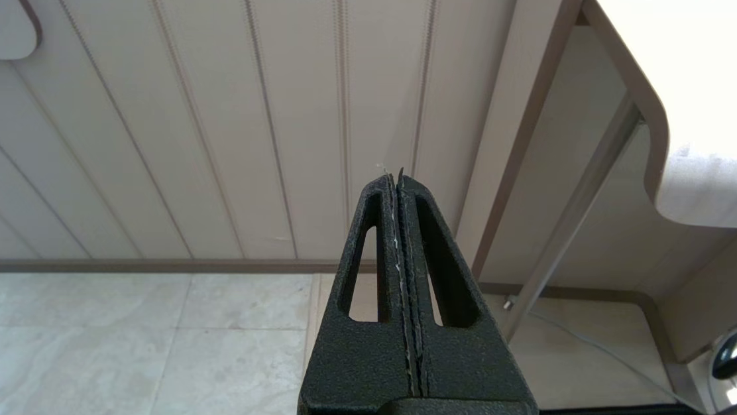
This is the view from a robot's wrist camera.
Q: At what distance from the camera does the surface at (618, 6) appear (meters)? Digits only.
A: 0.351
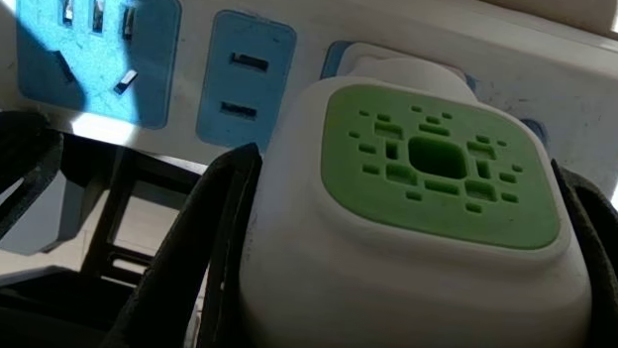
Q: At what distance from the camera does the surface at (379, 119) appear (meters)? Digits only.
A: 0.094
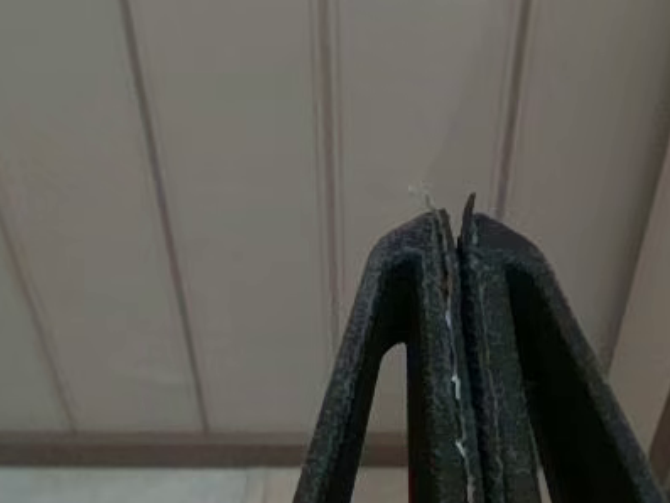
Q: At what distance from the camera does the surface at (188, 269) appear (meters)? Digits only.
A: 0.846
